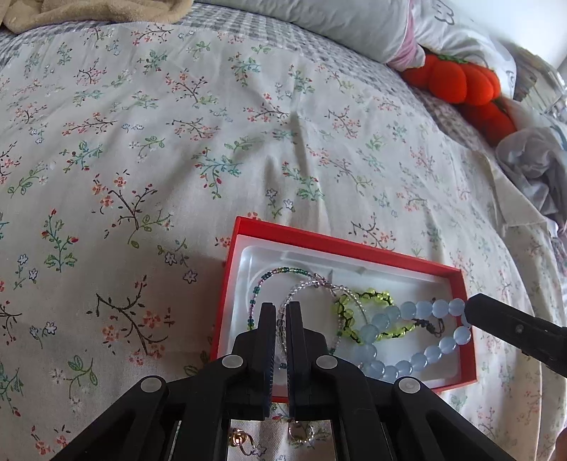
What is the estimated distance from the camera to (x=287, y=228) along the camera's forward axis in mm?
146

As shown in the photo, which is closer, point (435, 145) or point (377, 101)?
point (377, 101)

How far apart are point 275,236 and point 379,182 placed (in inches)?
7.47

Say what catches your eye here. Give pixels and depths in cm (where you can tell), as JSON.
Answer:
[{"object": "red box", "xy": [467, 361], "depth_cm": 14.1}, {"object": "tangled green bracelet", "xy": [347, 315]}, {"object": "clear bead strand", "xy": [299, 286]}]

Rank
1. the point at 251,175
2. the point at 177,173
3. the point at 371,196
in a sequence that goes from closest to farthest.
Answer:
1. the point at 177,173
2. the point at 251,175
3. the point at 371,196

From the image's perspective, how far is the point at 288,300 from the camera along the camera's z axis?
14.2cm

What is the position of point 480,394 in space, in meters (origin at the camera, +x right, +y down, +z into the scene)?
(0.223, 0.176, 0.191)

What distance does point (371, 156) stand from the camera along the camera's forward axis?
1.105ft

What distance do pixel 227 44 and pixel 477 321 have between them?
1.362 ft

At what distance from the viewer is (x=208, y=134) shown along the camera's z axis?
0.797 ft

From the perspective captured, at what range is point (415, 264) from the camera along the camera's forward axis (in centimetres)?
16.9

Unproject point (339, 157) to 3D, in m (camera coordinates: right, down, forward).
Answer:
(0.064, -0.095, 0.290)

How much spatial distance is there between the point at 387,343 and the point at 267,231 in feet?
0.344

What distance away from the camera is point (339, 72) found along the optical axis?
13.79 inches

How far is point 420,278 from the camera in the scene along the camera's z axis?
176 millimetres

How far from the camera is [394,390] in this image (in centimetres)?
6.1

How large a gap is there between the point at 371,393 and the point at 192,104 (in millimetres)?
329

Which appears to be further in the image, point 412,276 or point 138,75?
point 138,75
